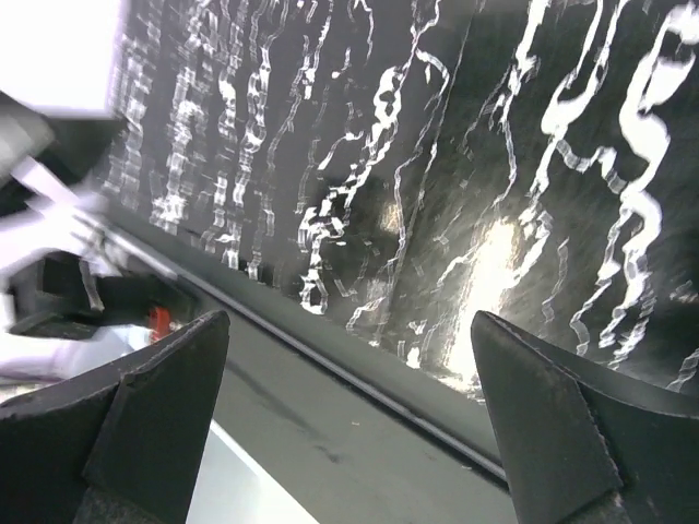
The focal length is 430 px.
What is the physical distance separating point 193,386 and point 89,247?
26.85 inches

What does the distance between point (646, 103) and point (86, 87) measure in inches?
29.11

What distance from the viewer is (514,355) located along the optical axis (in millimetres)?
111

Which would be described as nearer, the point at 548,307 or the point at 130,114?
the point at 548,307

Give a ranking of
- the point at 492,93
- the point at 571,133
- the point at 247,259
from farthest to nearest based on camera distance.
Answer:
the point at 247,259 → the point at 492,93 → the point at 571,133

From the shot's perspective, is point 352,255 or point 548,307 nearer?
point 548,307

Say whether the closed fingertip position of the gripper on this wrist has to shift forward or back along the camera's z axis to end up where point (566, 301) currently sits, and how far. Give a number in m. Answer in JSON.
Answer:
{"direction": "forward", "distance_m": 0.091}

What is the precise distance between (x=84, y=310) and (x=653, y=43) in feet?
1.642

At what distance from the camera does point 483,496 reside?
0.267m

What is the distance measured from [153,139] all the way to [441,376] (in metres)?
0.483

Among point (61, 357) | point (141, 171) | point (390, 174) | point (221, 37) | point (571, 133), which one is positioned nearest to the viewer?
point (571, 133)

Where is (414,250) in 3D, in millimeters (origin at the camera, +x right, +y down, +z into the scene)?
(43, -11, 304)

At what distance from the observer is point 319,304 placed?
361 millimetres

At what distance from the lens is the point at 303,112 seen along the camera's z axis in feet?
1.242

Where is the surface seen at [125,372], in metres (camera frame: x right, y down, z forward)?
(-0.049, 0.023, 0.092)

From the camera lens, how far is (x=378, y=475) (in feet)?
1.038

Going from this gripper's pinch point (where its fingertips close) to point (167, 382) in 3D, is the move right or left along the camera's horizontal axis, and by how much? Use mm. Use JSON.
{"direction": "left", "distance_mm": 43}

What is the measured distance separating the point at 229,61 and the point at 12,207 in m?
0.260

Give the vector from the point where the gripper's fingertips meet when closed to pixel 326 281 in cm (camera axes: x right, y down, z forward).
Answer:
(-2.1, -0.7, 20.8)

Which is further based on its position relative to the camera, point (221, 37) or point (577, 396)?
point (221, 37)

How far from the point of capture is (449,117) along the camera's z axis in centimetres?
28.9

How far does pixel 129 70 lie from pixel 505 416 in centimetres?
68.9

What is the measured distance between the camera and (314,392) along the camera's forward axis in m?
0.361

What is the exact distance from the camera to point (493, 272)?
268 mm

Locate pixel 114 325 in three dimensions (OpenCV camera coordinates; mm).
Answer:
(-270, 67, 479)

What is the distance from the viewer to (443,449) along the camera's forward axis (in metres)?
0.286

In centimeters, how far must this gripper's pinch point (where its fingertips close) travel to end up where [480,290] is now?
14.9
